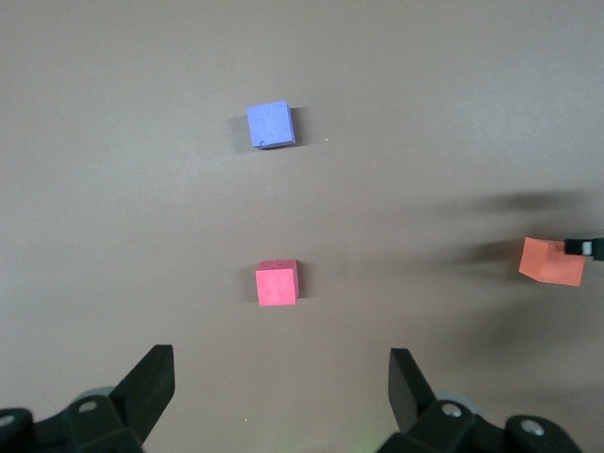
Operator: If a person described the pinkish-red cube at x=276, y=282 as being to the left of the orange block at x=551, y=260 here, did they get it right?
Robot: yes
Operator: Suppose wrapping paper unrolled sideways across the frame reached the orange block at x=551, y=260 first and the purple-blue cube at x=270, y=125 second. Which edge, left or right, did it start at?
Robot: right
